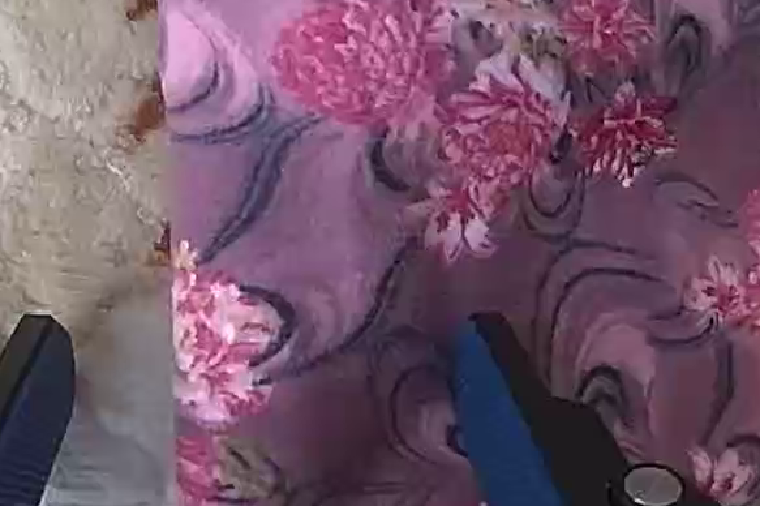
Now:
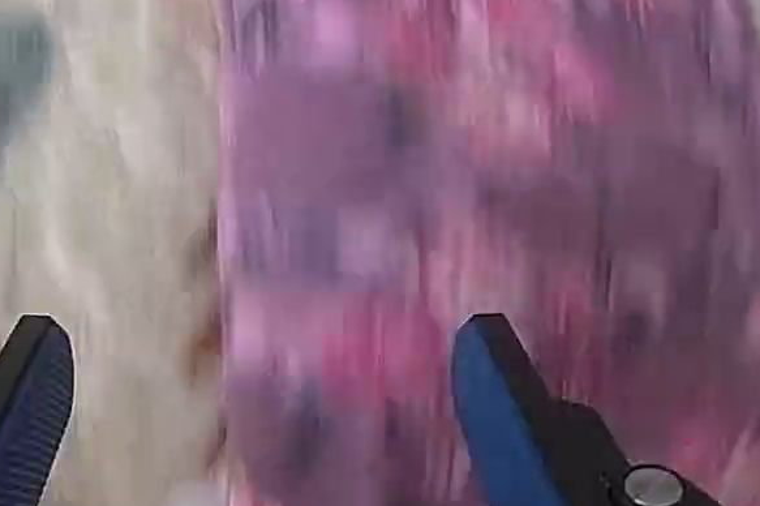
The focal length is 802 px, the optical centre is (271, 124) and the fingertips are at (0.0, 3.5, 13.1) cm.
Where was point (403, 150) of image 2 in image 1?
out of view
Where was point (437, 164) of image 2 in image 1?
out of view
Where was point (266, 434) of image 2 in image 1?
[216, 176]
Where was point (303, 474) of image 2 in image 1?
[265, 221]
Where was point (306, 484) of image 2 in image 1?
[273, 246]
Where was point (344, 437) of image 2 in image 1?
[318, 174]
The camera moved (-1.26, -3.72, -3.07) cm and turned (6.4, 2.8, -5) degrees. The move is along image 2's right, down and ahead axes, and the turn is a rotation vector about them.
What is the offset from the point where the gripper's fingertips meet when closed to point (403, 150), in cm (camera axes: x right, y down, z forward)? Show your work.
Same point in image 1: out of view, so can't triangulate
Estimated depth ≈ 15.9 cm
Right of the camera = (x - centre x) × depth / focal length = (403 - 271) × 15.9 / 802 = 2.6 cm
Down from the camera = (y - centre y) × depth / focal length = (150 - 124) × 15.9 / 802 = 0.5 cm
Offset = (right, down, depth) - fingertips = (2.6, 0.5, 15.9) - (0.0, 3.5, 13.1) = (2.6, -3.0, 2.8) cm
Would closing now pinch that exact spot? no
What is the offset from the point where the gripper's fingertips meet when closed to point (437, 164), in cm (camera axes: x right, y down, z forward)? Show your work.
Same point in image 1: out of view, so can't triangulate
Estimated depth ≈ 16.0 cm
Right of the camera = (x - centre x) × depth / focal length = (437 - 271) × 16.0 / 802 = 3.3 cm
Down from the camera = (y - centre y) × depth / focal length = (164 - 124) × 16.0 / 802 = 0.8 cm
Offset = (right, down, depth) - fingertips = (3.3, 0.8, 16.0) - (0.0, 3.5, 13.1) = (3.3, -2.7, 2.9) cm
Would closing now pinch that exact spot? no
